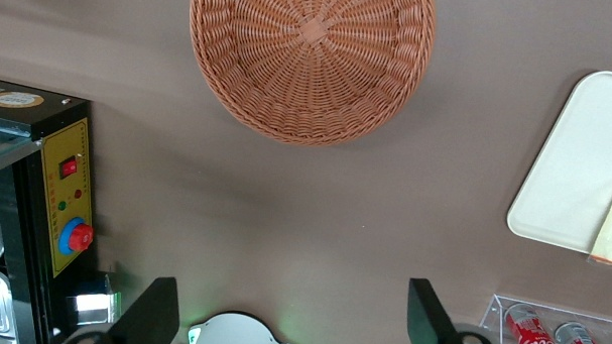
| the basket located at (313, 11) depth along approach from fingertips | 369 mm |
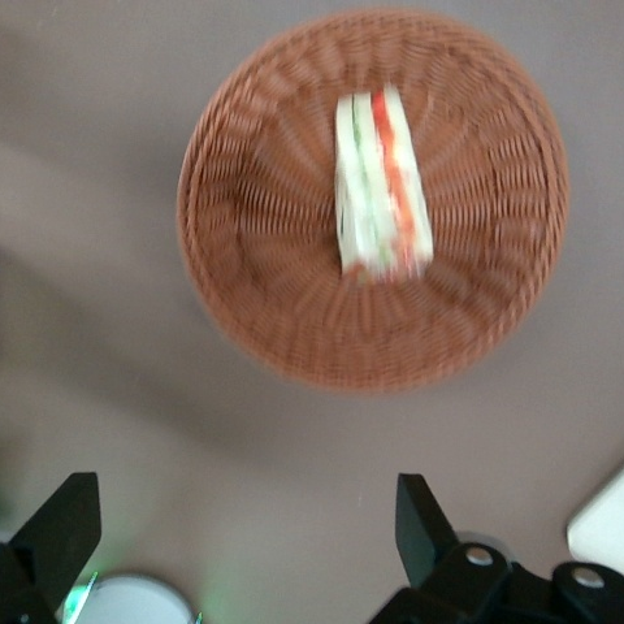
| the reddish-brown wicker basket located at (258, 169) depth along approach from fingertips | 279 mm |
